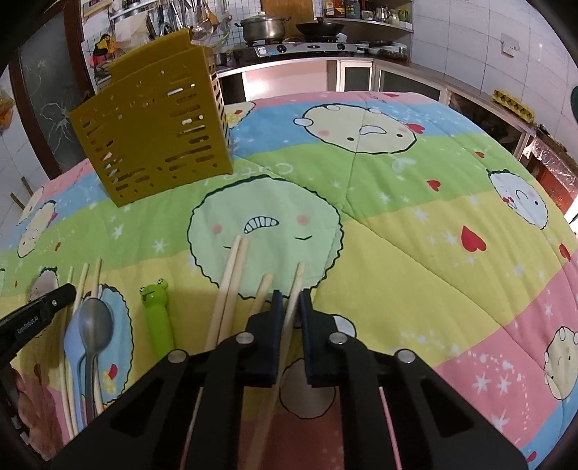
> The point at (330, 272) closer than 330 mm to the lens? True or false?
True.
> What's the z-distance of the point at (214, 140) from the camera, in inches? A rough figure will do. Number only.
7
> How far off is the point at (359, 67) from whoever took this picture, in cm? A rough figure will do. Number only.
106
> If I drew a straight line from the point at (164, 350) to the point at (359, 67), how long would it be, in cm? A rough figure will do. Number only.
158
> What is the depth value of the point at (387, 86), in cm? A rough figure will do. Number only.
111
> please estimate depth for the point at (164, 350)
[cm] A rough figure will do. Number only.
10
